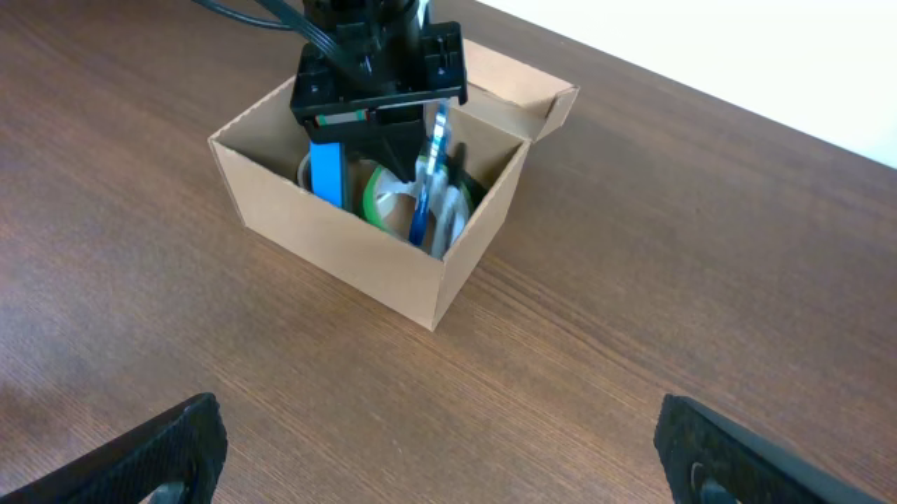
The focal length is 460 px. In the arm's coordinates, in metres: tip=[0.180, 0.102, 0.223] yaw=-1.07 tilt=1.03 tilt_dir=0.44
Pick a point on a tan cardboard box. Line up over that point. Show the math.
Tan cardboard box: at (369, 258)
Spot straight below the gripper: below the picture
Error right in the picture ≈ -0.038 m
Error up in the picture ≈ 0.153 m
Picture right, in the arm's axes = (cos(yaw), sin(yaw)) = (cos(-1.07), sin(-1.07)) = (0.480, -0.877)
Picture up, in the arm's axes = (-sin(yaw), cos(yaw)) = (0.877, 0.480)
Move = error right · picture right + error up · picture up = -0.038 · (0.480, -0.877) + 0.153 · (0.877, 0.480) = (0.116, 0.107) m
New position = tip + move = (0.180, 0.102) + (0.116, 0.107) = (0.296, 0.209) m
Length of the move = √(0.116² + 0.107²) = 0.158 m
Lined up to begin with (within 0.02 m)? 0.158 ≥ 0.02, so no
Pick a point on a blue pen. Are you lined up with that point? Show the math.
Blue pen: at (440, 128)
Spot straight below the gripper: below the picture
Error right in the picture ≈ 0.009 m
Error up in the picture ≈ 0.253 m
Picture right, in the arm's axes = (cos(yaw), sin(yaw)) = (cos(-1.07), sin(-1.07)) = (0.480, -0.877)
Picture up, in the arm's axes = (-sin(yaw), cos(yaw)) = (0.877, 0.480)
Move = error right · picture right + error up · picture up = 0.009 · (0.480, -0.877) + 0.253 · (0.877, 0.480) = (0.226, 0.114) m
New position = tip + move = (0.180, 0.102) + (0.226, 0.114) = (0.406, 0.216) m
Length of the move = √(0.226² + 0.114²) = 0.253 m
Lined up (within 0.02 m)? 0.253 ≥ 0.02, so no
